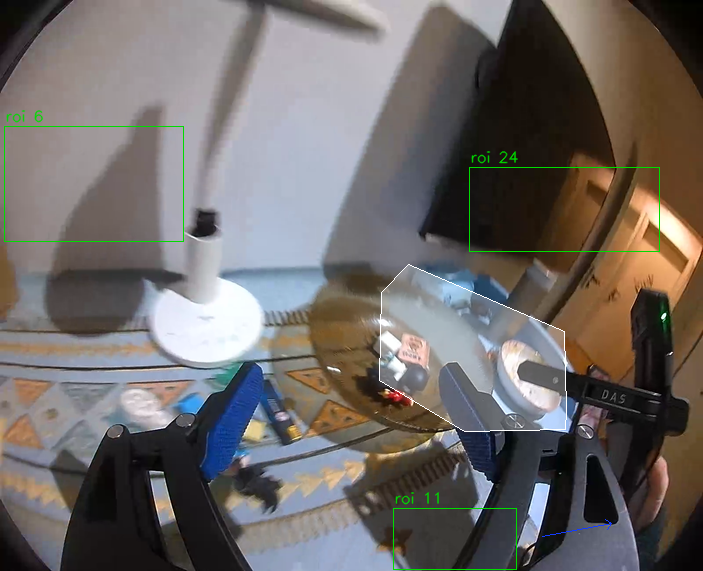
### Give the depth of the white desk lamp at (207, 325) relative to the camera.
About 12.1 inches.

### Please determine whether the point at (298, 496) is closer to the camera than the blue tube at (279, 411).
Yep.

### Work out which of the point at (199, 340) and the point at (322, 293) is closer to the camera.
The point at (199, 340).

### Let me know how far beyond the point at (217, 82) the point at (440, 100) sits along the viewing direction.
About 4.9 inches.

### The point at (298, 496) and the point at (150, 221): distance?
About 15.3 inches.

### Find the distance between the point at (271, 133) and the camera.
About 11.9 inches.

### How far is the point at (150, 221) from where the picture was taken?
About 11.8 inches.

